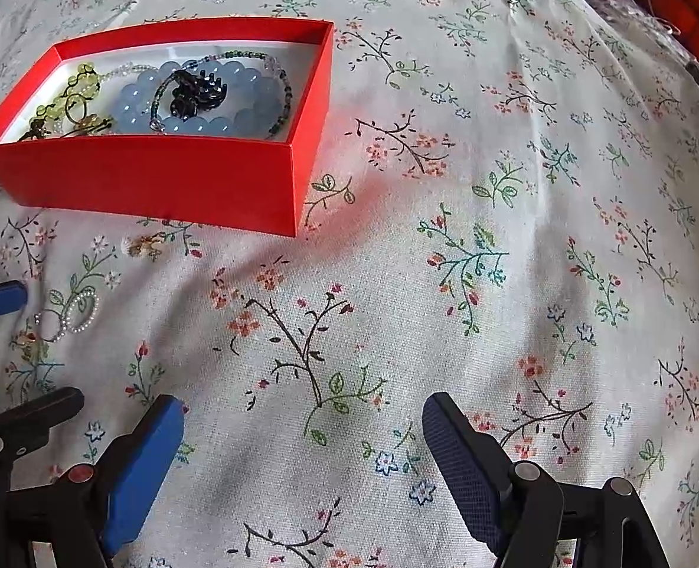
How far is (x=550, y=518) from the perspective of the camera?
0.182 ft

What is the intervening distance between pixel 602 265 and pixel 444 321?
0.103m

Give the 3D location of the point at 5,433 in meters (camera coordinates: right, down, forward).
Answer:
(-0.123, 0.054, 0.078)

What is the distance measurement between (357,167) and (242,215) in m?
0.064

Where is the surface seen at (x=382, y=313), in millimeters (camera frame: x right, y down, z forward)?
(13, 12, 144)

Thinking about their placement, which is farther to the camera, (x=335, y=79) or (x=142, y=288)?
(x=335, y=79)

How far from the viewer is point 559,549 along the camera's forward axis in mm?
106

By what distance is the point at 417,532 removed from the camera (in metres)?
0.112

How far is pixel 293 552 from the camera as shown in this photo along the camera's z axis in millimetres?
106

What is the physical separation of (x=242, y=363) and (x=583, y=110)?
0.282 metres

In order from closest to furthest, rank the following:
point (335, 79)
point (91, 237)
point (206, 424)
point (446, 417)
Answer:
1. point (446, 417)
2. point (206, 424)
3. point (91, 237)
4. point (335, 79)

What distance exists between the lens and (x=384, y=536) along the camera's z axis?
11.0 cm

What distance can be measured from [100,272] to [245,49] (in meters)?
0.130

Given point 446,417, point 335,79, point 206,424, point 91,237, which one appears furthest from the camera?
point 335,79

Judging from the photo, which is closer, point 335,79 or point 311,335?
point 311,335

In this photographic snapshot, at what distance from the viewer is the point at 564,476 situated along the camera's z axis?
121mm

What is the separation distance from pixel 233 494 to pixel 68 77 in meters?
0.240

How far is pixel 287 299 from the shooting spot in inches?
5.55

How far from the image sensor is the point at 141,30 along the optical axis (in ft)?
0.459

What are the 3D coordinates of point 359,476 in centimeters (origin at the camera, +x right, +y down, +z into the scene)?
(0.5, 6.9, 11.9)

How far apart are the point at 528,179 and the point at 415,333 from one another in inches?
4.42

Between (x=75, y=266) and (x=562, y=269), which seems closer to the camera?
(x=75, y=266)

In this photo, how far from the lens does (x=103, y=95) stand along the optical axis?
140 mm
